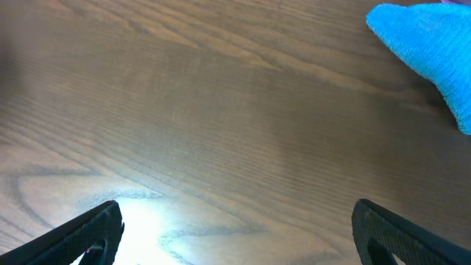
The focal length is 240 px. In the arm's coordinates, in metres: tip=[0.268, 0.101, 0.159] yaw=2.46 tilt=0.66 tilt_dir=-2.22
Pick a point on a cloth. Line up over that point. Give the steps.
Cloth: at (422, 30)
Where the gripper would land: (238, 199)
Gap right in the picture ≈ 0.201 m
Gap up in the picture ≈ 0.179 m
Picture right, in the arm's axes = (cos(yaw), sin(yaw)) = (cos(2.46), sin(2.46)) = (-0.777, 0.630)
Picture up, in the arm's axes = (-sin(yaw), cos(yaw)) = (-0.630, -0.777)
Move = gap right · picture right + gap up · picture up = 0.201 · (-0.777, 0.630) + 0.179 · (-0.630, -0.777) = (-0.269, -0.012) m
Goal = tip + move = (0.268, 0.101) + (-0.269, -0.012) = (-0.001, 0.089) m
Length of the move = √((-0.269)² + (-0.012)²) = 0.269 m
Lined up before moving (within 0.02 m)? 0.269 ≥ 0.02, so no
